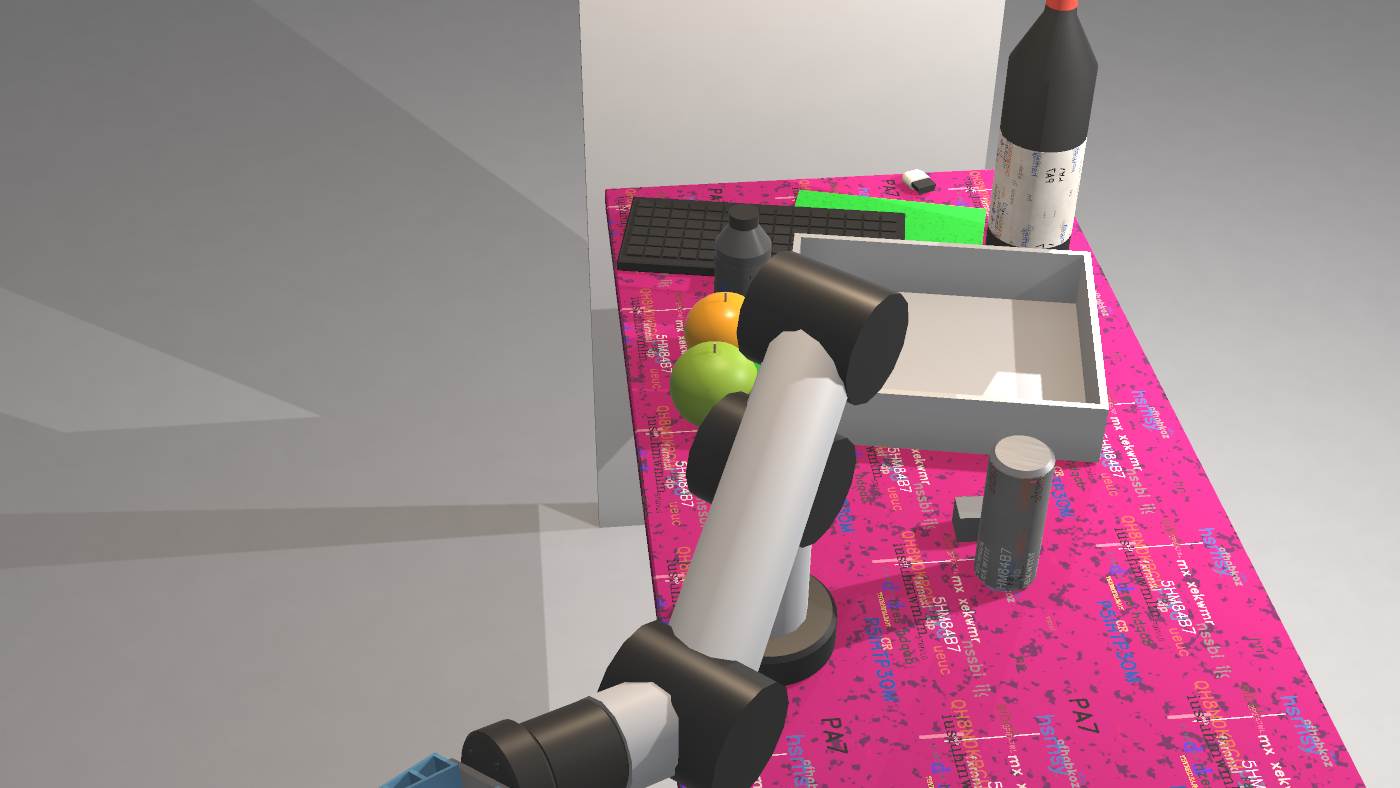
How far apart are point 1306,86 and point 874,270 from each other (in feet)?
7.777

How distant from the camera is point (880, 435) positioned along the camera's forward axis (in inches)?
64.61

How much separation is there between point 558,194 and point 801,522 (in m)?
2.319

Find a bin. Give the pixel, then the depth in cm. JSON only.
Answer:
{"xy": [981, 346], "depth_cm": 176.9}

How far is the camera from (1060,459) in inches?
64.39

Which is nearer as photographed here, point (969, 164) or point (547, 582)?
point (969, 164)

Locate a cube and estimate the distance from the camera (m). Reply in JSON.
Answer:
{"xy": [967, 518], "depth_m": 1.535}

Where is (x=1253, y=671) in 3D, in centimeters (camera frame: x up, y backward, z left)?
(-22.4, -143.3, -44.7)

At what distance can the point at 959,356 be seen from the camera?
1755 millimetres

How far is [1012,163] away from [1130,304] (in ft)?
4.808

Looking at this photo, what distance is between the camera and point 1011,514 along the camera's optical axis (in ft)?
4.745

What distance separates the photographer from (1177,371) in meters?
3.035

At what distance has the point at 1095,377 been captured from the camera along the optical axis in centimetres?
164.6

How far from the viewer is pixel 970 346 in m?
1.769

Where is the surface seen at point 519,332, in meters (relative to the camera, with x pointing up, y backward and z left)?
(0.108, -3.112, 0.316)

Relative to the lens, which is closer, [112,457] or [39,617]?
[39,617]

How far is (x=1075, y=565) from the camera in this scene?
1529 millimetres

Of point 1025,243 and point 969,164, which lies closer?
point 1025,243

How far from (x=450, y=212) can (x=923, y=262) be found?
1.765m
